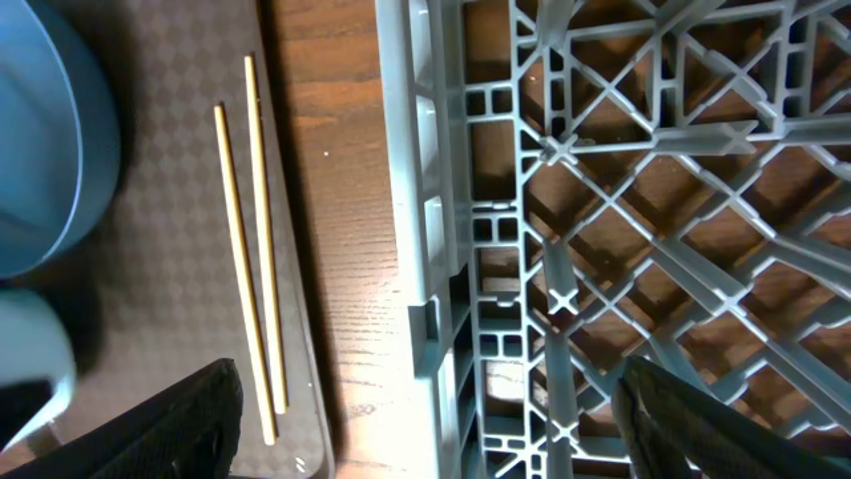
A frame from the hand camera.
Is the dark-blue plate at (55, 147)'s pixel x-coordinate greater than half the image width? no
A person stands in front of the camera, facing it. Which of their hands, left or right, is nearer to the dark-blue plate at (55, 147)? right
